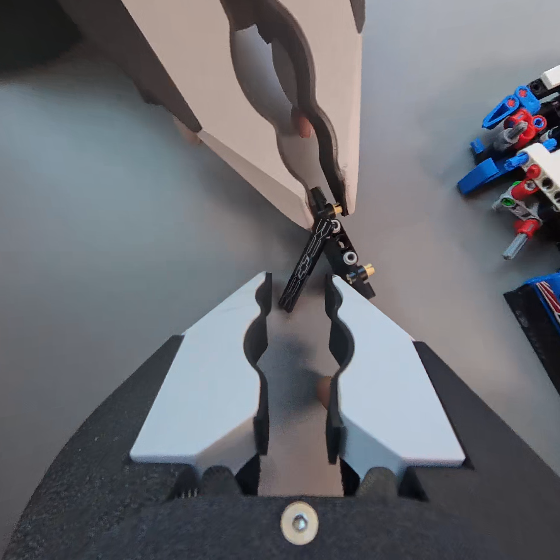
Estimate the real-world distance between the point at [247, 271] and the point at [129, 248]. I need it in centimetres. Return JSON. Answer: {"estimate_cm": 6.0}
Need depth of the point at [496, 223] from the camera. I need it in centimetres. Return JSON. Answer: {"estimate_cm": 16.5}
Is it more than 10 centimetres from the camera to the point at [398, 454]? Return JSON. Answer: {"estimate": false}
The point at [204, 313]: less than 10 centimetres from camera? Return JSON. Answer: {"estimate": false}
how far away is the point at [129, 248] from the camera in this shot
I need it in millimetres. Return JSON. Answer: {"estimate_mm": 164}
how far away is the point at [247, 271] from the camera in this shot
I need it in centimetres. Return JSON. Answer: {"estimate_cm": 16.2}
